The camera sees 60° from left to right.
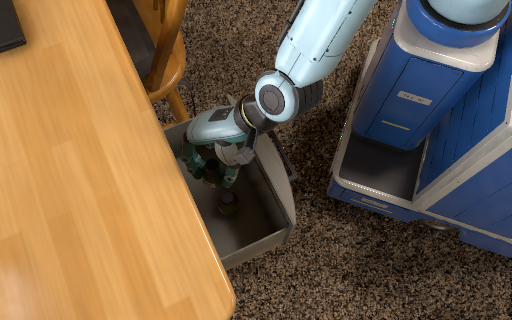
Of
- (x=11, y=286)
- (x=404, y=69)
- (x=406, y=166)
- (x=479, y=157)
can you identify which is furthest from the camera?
(x=406, y=166)

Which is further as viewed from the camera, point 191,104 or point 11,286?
point 191,104

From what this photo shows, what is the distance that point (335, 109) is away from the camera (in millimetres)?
1562

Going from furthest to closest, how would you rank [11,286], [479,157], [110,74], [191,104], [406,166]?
[191,104]
[406,166]
[479,157]
[110,74]
[11,286]

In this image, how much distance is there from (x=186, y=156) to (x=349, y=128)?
0.695 m

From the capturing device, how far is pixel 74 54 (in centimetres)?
73.5

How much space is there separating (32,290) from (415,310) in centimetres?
108.9

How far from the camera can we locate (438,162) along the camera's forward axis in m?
1.135

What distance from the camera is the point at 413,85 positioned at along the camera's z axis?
1001 mm

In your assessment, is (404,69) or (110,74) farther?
(404,69)

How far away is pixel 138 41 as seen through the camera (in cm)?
102.8

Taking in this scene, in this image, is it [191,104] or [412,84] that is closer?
[412,84]

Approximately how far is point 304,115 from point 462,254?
2.217 feet

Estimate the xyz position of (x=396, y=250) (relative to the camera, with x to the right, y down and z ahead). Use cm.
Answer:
(43.7, 28.2, 137.5)

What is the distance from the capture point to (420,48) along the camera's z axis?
35.60 inches

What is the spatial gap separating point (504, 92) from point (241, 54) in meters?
0.976

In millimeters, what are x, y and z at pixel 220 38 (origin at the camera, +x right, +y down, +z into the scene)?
(-133, -456, 1659)

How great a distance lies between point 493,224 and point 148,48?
0.977 metres

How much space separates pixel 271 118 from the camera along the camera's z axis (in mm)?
618

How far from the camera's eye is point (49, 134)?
2.228 ft

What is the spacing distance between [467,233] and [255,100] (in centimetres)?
93.6

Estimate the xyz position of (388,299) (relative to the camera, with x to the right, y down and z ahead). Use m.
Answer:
(0.396, 0.417, 1.320)

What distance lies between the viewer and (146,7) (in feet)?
3.754
